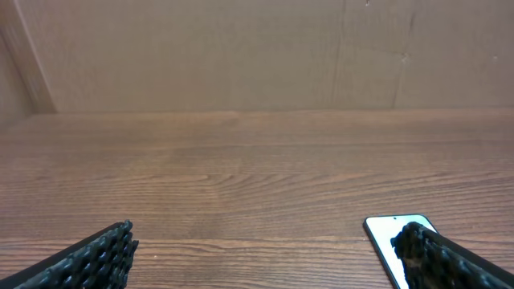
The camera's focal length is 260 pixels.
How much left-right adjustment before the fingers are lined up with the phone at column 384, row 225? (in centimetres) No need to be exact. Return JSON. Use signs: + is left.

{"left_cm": -15}

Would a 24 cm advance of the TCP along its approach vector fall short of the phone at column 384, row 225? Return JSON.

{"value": false}

